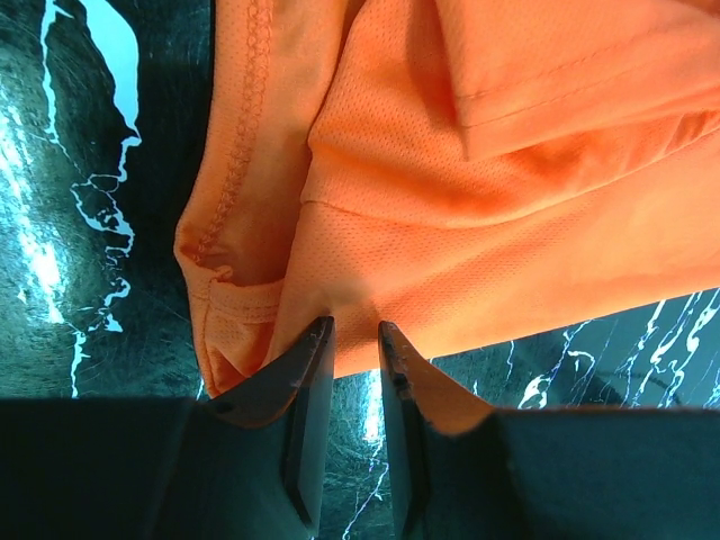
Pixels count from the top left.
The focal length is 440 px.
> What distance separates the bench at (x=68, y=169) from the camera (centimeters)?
Roughly 10.2 cm from the viewpoint.
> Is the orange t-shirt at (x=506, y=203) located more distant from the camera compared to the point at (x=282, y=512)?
Yes
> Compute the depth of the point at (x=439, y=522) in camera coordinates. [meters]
It's about 0.062 m away.
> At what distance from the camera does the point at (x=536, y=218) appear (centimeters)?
About 16.1 cm.
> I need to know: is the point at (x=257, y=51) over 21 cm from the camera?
No
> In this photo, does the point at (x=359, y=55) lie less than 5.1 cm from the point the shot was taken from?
No
